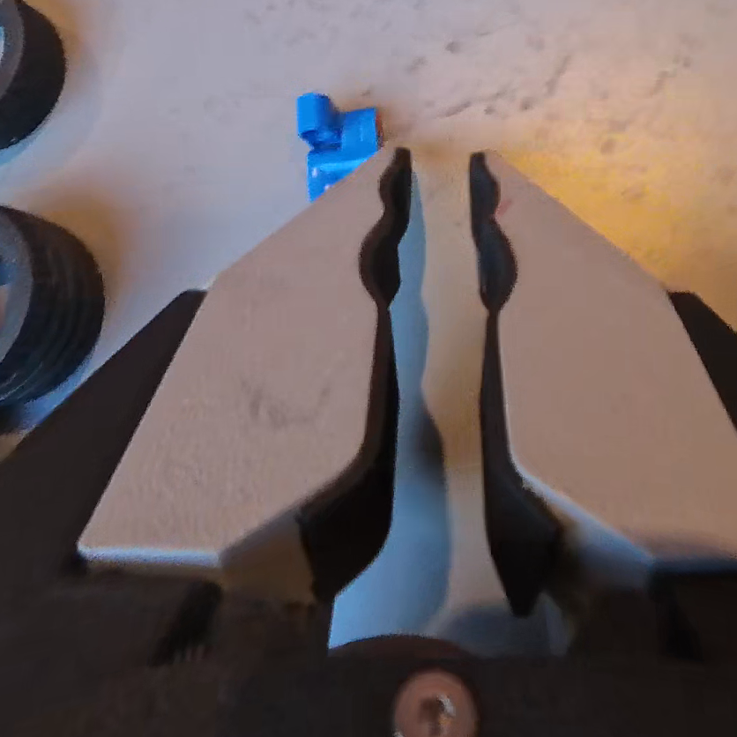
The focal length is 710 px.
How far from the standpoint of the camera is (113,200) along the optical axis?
17.2 cm

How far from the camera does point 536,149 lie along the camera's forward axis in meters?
0.144

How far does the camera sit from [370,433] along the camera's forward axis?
3.10 inches

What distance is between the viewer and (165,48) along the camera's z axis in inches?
6.70

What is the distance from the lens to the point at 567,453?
0.075m

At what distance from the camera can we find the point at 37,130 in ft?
0.586

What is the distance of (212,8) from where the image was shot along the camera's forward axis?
0.548 ft

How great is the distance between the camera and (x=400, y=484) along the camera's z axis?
0.151 metres
